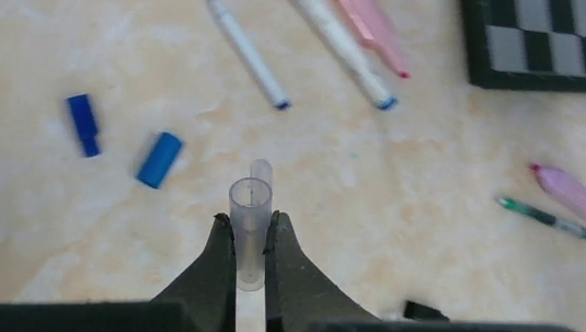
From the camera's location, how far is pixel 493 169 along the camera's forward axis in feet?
1.291

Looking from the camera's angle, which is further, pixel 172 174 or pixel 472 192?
pixel 472 192

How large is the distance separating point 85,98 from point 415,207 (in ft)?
0.779

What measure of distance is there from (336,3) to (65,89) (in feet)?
0.637

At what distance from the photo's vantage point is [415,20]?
0.375 meters

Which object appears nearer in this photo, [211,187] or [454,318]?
[211,187]

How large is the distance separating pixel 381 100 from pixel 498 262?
164 mm

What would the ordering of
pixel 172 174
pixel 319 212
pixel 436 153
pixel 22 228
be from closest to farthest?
pixel 22 228 < pixel 172 174 < pixel 319 212 < pixel 436 153

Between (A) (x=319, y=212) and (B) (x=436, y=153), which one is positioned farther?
(B) (x=436, y=153)

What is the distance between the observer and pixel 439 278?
35.7 centimetres

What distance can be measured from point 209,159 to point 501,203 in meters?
0.243

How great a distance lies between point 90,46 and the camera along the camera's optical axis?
10.40 inches

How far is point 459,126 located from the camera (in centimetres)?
38.3

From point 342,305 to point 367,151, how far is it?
0.874 ft

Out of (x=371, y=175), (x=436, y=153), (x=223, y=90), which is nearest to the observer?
(x=223, y=90)

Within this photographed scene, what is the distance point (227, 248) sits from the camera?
0.368ft

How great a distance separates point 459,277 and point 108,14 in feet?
1.002

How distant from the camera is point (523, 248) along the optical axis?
398 mm

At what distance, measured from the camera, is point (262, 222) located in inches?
4.84

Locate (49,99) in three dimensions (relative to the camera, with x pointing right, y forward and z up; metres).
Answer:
(-0.135, 0.251, 0.037)

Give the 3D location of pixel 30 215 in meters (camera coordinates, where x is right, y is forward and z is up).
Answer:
(-0.140, 0.241, -0.026)

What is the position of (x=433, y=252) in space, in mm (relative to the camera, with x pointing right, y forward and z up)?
(102, 357, -64)

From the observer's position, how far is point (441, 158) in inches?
14.63
